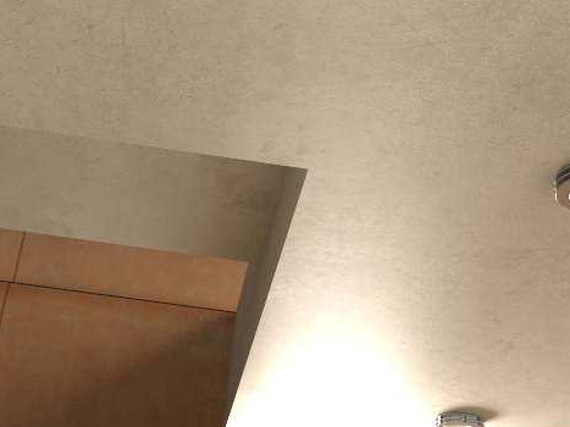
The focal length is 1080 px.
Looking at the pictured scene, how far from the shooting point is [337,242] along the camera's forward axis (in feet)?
8.82

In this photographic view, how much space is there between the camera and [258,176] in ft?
10.0

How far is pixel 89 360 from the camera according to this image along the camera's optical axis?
15.4ft

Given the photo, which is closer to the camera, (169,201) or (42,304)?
(169,201)

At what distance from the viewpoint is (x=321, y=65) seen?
1996mm

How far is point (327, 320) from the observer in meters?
3.18

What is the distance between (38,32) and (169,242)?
5.25ft

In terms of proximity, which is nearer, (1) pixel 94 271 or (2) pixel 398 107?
(2) pixel 398 107

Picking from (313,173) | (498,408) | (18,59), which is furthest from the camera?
(498,408)

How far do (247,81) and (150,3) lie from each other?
279 millimetres

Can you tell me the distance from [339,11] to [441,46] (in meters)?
0.20

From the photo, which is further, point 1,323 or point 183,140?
point 1,323

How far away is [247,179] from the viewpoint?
10.1 ft

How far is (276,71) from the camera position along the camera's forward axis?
6.65ft

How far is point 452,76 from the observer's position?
1989 millimetres

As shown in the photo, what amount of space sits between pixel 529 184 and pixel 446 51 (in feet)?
1.74

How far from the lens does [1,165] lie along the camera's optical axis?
10.3 feet

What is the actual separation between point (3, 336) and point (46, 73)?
9.15 ft

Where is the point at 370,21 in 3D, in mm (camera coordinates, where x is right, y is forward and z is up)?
(148, 1861, 333)

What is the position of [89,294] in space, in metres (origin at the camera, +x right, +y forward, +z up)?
(-0.86, 4.81, -0.36)

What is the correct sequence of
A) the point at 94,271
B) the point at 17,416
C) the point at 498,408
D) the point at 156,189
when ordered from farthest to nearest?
1. the point at 94,271
2. the point at 17,416
3. the point at 498,408
4. the point at 156,189

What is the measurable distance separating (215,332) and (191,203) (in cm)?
165

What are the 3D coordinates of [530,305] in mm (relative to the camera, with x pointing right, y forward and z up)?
(659, 2937, -246)
